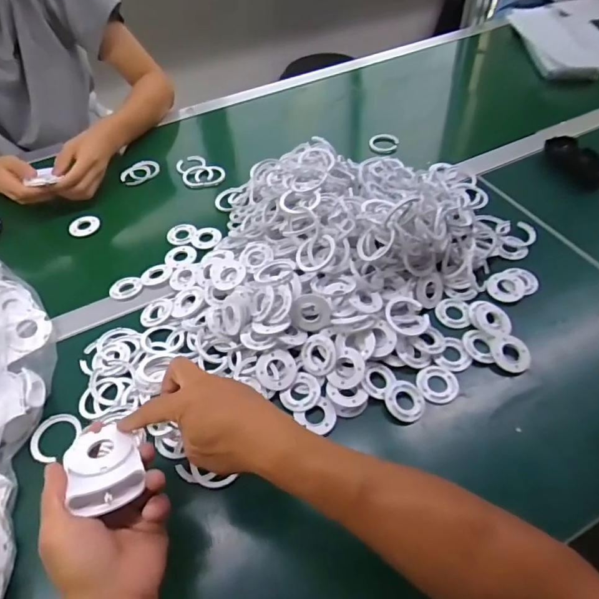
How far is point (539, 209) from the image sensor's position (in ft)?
2.907

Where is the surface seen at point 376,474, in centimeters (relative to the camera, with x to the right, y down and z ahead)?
(5.5, 12.5, 33.0)

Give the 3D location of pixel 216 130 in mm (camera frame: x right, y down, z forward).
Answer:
(-370, -758, 1998)

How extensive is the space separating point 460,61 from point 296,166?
0.905 meters

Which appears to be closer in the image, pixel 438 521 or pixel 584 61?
pixel 438 521

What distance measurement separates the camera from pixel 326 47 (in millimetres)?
1989

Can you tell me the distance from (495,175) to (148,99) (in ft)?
2.316

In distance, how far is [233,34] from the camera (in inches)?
83.08

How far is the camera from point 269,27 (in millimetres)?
2023

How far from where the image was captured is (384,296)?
542 millimetres

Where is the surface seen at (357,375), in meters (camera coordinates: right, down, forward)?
(0.061, 0.081, 0.489)

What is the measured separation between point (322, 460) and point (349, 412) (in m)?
0.167

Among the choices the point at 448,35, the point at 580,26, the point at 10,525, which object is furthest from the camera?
the point at 448,35

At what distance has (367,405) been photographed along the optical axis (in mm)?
516

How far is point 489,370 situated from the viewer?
0.518 metres

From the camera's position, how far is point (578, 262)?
61.4 centimetres

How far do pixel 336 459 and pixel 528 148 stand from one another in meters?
0.662

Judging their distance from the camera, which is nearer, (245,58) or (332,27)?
(332,27)

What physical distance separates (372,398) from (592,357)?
0.262 meters

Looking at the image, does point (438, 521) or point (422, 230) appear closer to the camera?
point (438, 521)

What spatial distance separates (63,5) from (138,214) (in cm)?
46.8

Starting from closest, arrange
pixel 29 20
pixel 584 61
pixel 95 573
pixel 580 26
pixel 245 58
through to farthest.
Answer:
pixel 95 573
pixel 29 20
pixel 584 61
pixel 580 26
pixel 245 58

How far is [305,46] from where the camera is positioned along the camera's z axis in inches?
79.54
